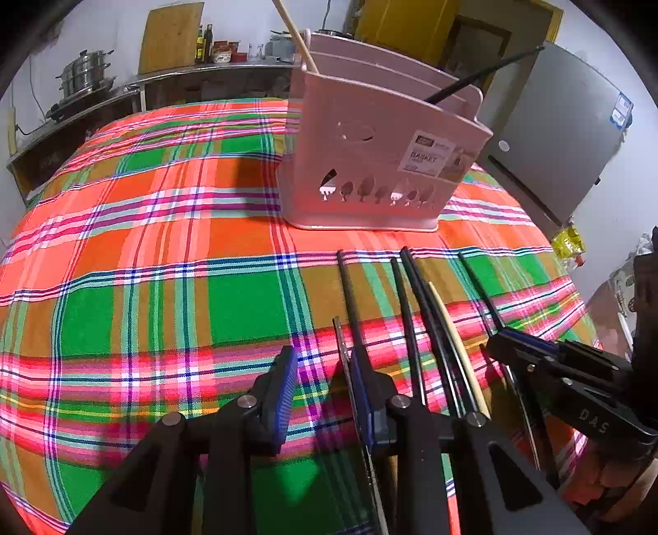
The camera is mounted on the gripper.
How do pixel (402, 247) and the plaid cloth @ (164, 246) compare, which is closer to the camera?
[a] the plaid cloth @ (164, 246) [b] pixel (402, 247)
a

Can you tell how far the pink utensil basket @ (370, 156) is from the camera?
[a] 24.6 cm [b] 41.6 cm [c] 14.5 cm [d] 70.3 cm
c

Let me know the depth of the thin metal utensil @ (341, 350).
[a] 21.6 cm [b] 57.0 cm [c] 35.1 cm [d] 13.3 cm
d

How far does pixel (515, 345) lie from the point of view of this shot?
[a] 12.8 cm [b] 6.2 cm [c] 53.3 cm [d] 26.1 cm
a

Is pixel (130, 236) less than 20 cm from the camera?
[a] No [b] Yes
b

